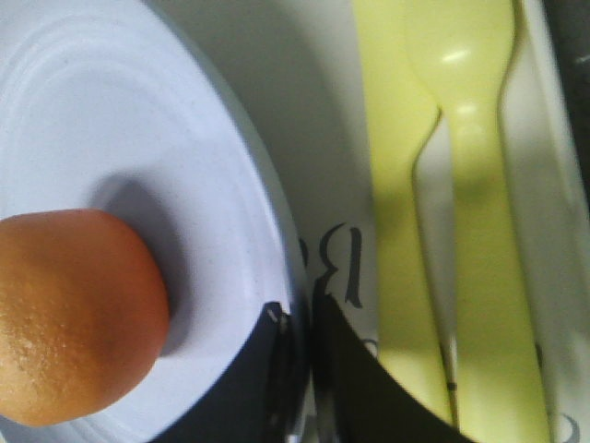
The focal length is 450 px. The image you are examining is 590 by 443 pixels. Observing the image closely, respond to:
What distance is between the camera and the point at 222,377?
7.9cm

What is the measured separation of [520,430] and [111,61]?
172mm

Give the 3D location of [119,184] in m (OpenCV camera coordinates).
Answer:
(-0.068, -0.011, 0.181)

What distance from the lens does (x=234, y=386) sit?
0.250 feet

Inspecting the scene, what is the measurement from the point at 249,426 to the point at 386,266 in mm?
77

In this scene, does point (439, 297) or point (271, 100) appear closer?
point (439, 297)

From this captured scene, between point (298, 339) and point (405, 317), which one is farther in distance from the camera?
point (405, 317)

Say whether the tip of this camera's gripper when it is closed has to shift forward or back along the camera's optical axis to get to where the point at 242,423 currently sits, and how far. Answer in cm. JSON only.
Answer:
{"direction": "back", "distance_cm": 5.1}

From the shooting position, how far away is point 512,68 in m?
0.109

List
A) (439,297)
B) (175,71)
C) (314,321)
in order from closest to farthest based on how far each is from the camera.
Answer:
(314,321)
(439,297)
(175,71)

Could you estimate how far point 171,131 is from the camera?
0.158 metres

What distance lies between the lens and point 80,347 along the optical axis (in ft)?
0.430

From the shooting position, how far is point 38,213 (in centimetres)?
15.1

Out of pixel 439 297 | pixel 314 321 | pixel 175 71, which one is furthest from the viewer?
pixel 175 71

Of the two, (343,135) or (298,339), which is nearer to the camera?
(298,339)

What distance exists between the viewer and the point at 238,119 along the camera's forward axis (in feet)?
0.365

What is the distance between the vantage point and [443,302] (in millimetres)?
125

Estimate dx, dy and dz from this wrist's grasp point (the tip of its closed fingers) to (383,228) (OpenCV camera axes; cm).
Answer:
(2.4, -2.7, 1.5)

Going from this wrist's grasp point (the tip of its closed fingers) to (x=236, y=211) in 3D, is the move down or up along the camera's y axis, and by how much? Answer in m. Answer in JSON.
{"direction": "up", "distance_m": 0.032}

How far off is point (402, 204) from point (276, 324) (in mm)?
53

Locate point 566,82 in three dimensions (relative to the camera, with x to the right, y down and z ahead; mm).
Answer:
(65, -30, 108)

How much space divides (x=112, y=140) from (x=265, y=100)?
0.215ft

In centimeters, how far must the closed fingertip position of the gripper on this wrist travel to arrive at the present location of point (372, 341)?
3.3

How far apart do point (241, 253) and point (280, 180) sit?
28 mm

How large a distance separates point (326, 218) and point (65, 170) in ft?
0.406

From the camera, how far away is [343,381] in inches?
3.01

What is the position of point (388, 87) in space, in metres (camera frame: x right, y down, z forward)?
(0.027, -0.034, 0.127)
